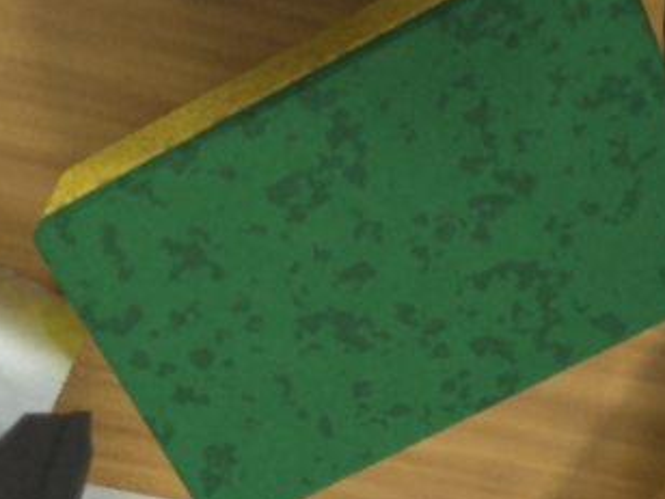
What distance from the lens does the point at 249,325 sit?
138 mm

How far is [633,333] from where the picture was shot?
15.0cm

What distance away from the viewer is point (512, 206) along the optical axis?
140mm

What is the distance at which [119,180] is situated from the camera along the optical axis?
0.129 metres
